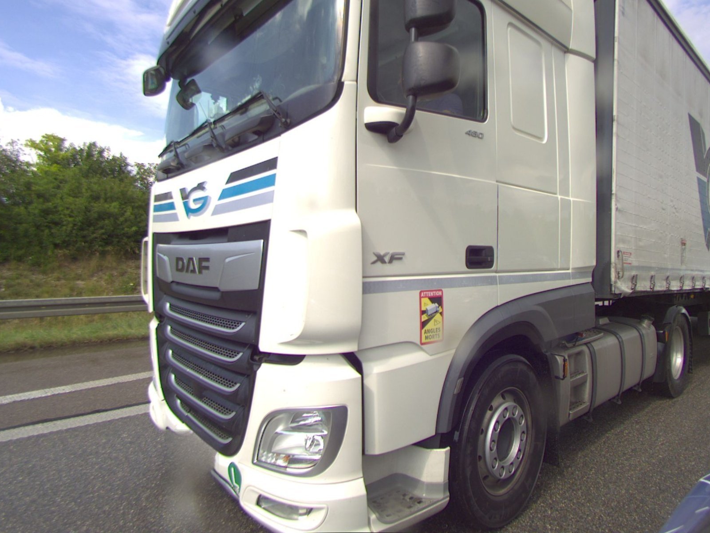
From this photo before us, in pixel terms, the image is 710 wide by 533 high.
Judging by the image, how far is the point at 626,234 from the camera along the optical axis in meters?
3.77

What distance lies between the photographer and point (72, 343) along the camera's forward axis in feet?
24.7

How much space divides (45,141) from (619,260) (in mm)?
18794

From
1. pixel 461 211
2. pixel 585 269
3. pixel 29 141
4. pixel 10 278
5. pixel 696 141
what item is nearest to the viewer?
pixel 461 211

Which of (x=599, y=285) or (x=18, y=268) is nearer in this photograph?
(x=599, y=285)

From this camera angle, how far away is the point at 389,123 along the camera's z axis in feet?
5.64

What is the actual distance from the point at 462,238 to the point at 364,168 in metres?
0.75

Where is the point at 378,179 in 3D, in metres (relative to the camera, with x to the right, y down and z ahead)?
(0.09, -0.33, 1.74)

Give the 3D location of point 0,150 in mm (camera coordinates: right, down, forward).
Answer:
(-11667, -3660, 14613)

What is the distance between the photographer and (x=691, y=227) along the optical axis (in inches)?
201

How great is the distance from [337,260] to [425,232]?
15.2 inches

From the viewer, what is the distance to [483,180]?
93.5 inches

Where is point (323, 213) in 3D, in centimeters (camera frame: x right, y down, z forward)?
(-13, -21, 185)

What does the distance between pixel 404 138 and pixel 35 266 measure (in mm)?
15159

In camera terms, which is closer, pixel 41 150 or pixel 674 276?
pixel 674 276

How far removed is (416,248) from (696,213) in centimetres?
512

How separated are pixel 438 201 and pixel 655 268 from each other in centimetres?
358

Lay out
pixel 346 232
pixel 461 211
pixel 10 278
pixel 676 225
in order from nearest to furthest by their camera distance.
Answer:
pixel 346 232, pixel 461 211, pixel 676 225, pixel 10 278

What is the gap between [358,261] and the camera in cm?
202

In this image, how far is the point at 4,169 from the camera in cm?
1481

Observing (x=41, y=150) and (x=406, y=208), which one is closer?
(x=406, y=208)

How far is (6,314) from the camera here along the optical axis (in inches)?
292

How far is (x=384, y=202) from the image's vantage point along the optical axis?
1746 mm
